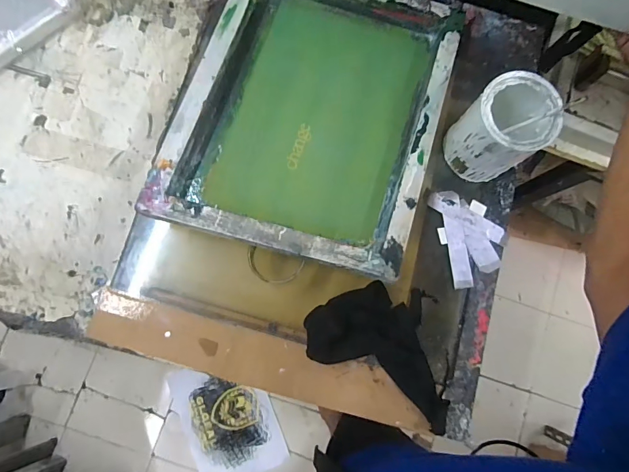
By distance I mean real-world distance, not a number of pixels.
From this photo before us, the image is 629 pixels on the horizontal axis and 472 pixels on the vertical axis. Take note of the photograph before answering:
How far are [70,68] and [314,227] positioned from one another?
18.26 inches

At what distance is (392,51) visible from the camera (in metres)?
0.622

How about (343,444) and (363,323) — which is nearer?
(363,323)

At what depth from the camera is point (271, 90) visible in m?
0.598

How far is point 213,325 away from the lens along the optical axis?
56.9 centimetres

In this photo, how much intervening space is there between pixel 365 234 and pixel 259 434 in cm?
100.3

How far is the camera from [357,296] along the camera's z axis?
0.562 m

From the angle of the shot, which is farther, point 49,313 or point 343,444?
point 343,444

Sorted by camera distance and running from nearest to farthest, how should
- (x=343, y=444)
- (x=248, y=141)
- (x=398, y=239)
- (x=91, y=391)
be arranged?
1. (x=398, y=239)
2. (x=248, y=141)
3. (x=343, y=444)
4. (x=91, y=391)

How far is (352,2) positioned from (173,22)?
0.971 ft

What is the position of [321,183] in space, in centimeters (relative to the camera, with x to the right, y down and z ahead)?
(1.2, -7.9, 56.9)

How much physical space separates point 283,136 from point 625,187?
0.431m

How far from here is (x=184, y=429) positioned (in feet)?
4.159

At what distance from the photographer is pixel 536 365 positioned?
1317mm

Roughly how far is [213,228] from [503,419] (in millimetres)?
1296

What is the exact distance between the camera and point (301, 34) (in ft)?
2.031

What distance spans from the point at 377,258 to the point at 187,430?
109.6 cm

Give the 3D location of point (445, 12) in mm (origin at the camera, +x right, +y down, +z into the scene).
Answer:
(212, -358, 595)

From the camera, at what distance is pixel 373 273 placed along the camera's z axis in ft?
1.662

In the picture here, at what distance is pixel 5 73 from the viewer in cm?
60.7

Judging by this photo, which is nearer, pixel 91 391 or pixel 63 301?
pixel 63 301

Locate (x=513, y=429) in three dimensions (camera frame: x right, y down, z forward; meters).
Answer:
(0.691, 0.669, 1.273)

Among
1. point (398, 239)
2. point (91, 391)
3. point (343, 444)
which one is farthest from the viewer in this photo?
point (91, 391)
